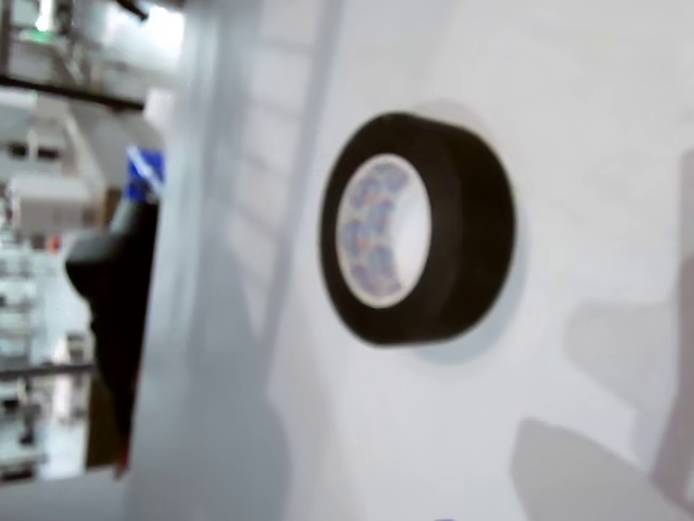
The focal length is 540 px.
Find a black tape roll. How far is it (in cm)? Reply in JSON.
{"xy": [441, 304], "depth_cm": 13.5}
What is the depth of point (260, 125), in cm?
27.5
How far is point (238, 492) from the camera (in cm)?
29.5
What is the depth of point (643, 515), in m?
0.110
